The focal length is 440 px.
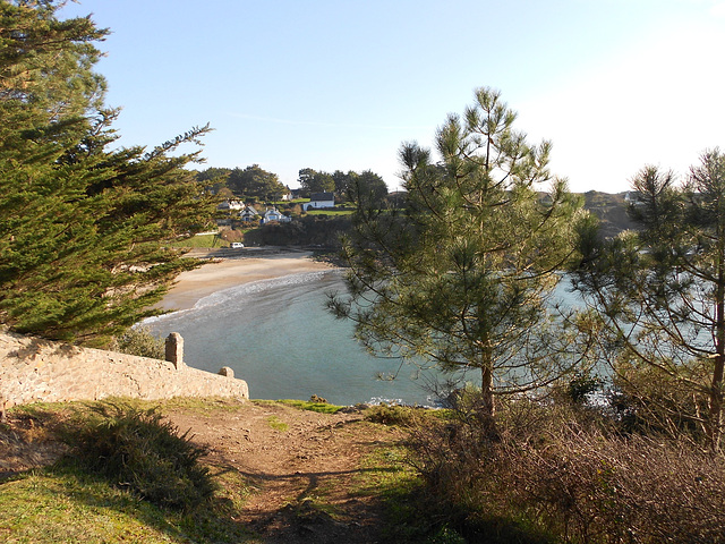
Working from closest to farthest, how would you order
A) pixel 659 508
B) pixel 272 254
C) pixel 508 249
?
pixel 659 508 < pixel 508 249 < pixel 272 254

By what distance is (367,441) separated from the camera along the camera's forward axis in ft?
33.2

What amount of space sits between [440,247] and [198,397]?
358 inches

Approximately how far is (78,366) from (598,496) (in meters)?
9.48

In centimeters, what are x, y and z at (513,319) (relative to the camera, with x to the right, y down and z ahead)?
(216, 67, 630)

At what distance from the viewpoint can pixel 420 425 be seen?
762cm

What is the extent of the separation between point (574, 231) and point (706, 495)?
3.98m

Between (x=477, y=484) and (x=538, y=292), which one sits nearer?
(x=477, y=484)

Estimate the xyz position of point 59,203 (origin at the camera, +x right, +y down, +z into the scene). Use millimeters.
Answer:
(-6107, -1381, 8906)

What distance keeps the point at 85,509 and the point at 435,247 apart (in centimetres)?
570

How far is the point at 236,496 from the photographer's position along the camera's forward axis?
636 cm

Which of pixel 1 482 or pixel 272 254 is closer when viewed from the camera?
pixel 1 482

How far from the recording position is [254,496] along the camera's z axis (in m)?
6.66

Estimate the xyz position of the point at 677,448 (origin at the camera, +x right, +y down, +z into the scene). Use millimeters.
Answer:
(3330, 1859, 4664)

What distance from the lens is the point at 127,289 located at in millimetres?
13680

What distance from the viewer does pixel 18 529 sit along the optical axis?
12.4 feet

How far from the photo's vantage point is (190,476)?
583 cm

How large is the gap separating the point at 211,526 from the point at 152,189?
37.6 feet

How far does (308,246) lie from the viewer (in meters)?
71.1

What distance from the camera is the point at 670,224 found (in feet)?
20.6

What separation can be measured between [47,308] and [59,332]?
931 millimetres

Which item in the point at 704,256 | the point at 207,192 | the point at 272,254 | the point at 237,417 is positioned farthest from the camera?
the point at 272,254

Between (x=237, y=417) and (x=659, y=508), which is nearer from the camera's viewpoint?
(x=659, y=508)
